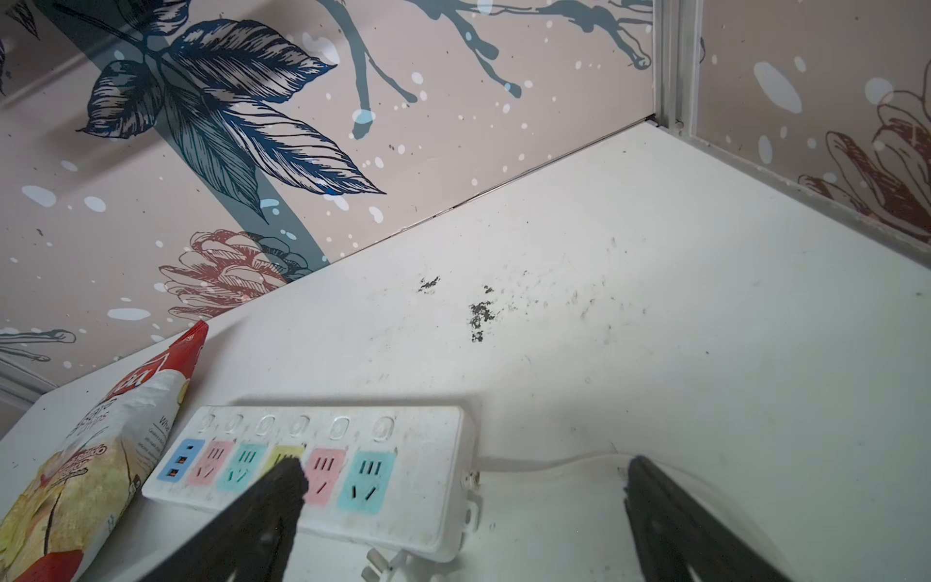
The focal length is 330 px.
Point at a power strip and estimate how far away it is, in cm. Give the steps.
Pixel: (386, 459)
Edges: (310, 407), (310, 532)
Span in the image = 532 - 407 = 125 px
Actual span ~ 8.8 cm
Distance = focal length * actual span / span in the image = 330 * 8.8 / 125 = 23.2 cm
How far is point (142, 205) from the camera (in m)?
0.478
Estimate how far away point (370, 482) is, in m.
0.212
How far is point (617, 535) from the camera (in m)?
0.173
